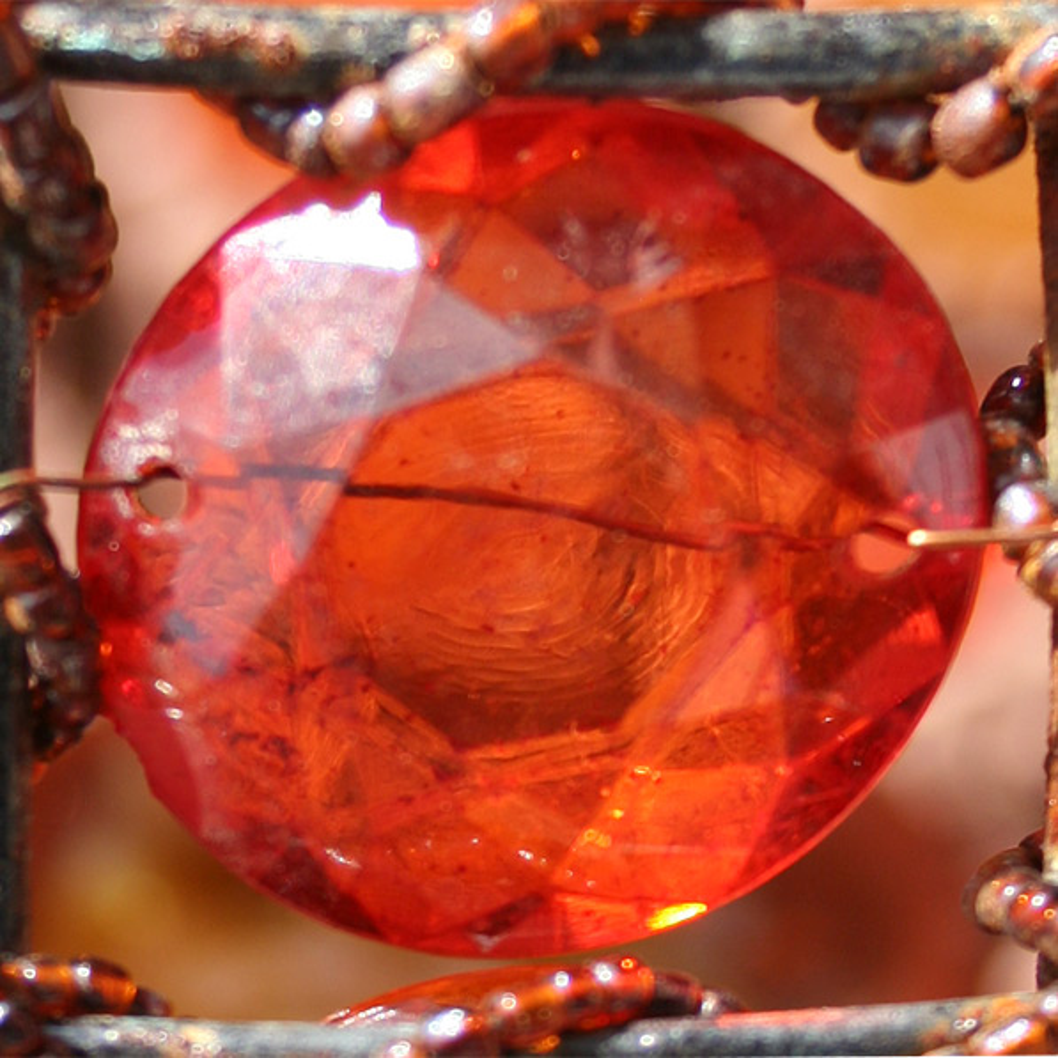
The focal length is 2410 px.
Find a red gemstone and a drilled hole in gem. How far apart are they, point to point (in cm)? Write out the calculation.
Red gemstone: at (534, 529), depth ≈ 4.6 cm
Drilled hole in gem: at (883, 548), depth ≈ 4.7 cm
Difference across the image ≈ 0.7 cm
Depth difference = 4.7 − 4.6 = 0.1 cm
Total distance = √(difference across the image² + depth difference²) = √(0.7² + 0.1²) = 0.7 cm
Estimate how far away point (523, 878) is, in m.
0.05
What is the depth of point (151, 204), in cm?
6.2
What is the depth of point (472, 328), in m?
0.05
